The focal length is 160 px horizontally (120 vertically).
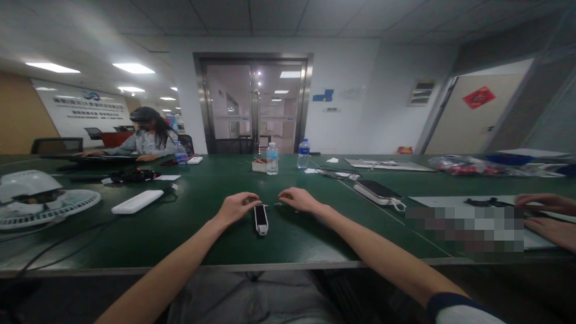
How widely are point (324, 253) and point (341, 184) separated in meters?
0.46

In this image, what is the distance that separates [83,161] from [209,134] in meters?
2.35

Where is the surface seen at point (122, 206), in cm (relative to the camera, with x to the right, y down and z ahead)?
(-48.7, 17.3, 40.0)

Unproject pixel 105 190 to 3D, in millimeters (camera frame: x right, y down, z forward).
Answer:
(-773, 157, 572)

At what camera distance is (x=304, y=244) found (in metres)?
0.36

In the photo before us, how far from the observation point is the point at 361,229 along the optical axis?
1.117 feet

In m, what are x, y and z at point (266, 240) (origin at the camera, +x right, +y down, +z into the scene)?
(-0.049, 0.235, 0.353)

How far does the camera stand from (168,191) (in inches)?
21.93

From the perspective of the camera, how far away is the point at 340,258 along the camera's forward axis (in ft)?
1.11

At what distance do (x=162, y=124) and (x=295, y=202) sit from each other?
157.8cm

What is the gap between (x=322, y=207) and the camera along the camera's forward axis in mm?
415

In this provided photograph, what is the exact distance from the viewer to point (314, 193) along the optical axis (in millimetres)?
814

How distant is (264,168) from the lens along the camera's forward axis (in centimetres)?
86.1

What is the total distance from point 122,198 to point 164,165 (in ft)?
1.93

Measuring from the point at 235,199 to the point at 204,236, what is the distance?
0.390 feet

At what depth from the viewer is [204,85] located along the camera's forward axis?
2.74 metres

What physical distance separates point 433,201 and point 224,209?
694mm

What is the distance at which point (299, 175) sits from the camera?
0.97m
